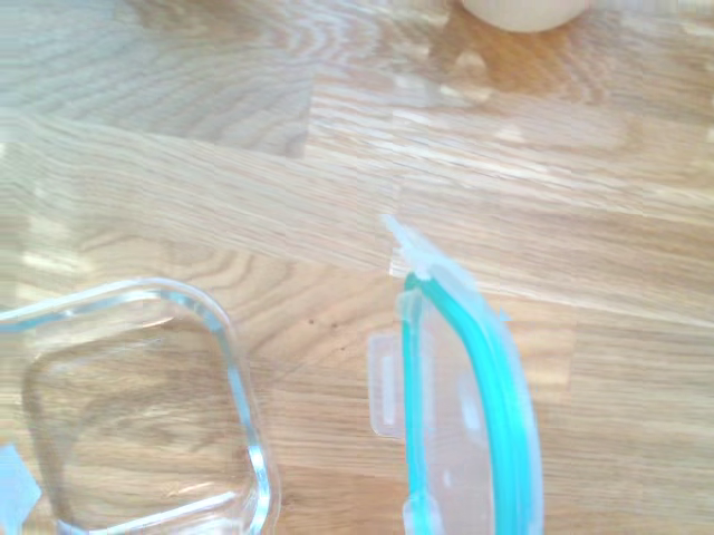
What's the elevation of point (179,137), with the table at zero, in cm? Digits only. 0
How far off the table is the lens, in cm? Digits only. 34
